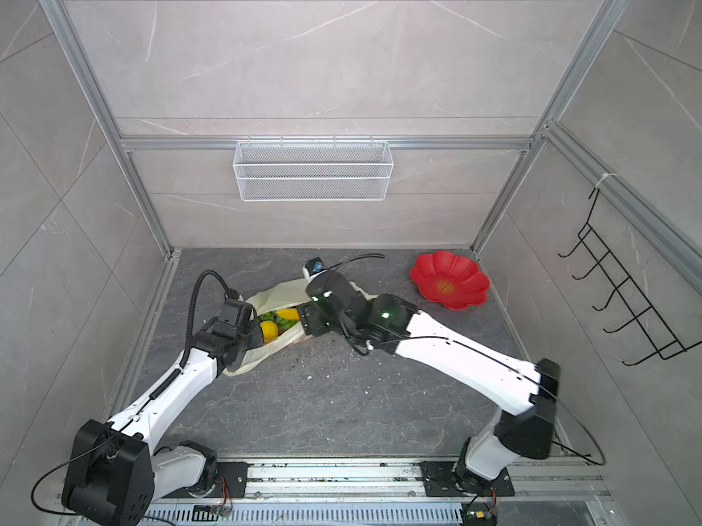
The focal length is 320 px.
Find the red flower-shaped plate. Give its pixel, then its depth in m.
(446, 277), 1.145 m
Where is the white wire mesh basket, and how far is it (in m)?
(261, 176), 0.955 m
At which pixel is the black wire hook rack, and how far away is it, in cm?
(617, 279), 72.2 cm
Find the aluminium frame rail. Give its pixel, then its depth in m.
(80, 59), 0.766 m
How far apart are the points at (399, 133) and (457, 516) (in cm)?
96.2
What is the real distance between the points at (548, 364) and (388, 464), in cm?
49.6
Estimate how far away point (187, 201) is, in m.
1.111
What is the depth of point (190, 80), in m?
0.817
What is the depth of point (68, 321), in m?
0.770
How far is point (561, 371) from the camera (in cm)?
44.1
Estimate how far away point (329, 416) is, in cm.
84.7
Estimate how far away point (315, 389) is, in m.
0.890
